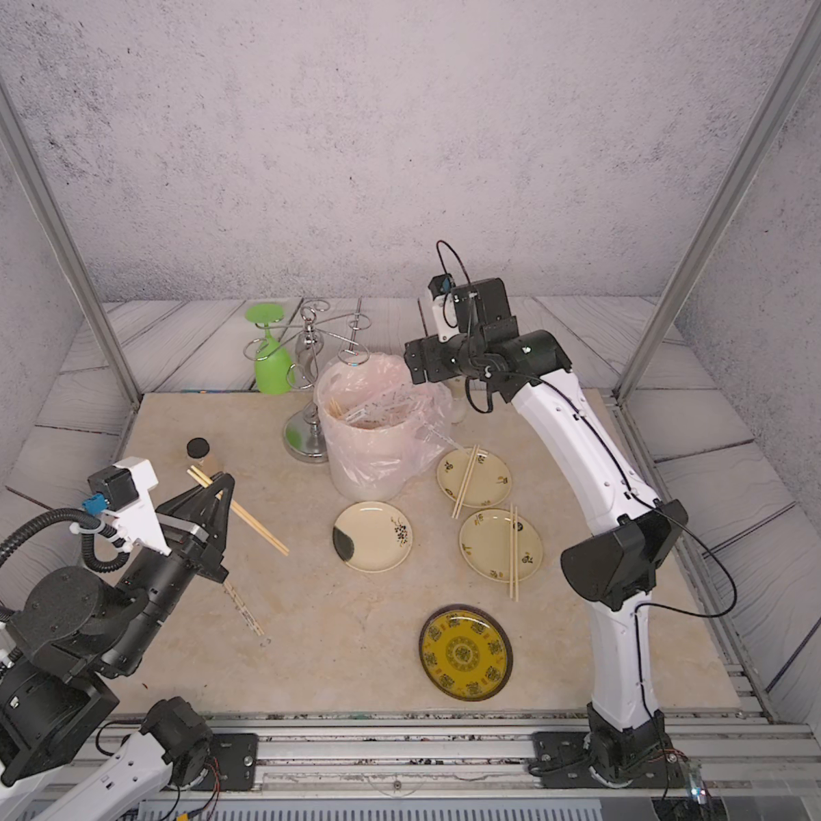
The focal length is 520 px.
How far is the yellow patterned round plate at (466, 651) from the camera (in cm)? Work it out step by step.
True span ~ 14.8 cm
Edge pixels: (434, 682), (497, 620)
Apparent span = sqrt((497 - 434)**2 + (682 - 620)**2) = 88 px
Depth = focal length * true span / apparent span = 520 * 14.8 / 88 = 87.5 cm
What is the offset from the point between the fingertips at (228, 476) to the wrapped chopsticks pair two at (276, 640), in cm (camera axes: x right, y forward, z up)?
0.7, 30.9, -30.2
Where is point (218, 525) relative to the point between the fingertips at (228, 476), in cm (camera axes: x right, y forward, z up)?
-0.6, -2.1, -4.9
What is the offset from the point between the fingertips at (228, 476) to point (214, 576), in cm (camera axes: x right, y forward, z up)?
0.1, -6.3, -9.0
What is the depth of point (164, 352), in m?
1.18
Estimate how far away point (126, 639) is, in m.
0.45
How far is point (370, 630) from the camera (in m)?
0.88
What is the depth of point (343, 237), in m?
0.98
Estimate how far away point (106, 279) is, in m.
1.04
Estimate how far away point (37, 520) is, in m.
0.37
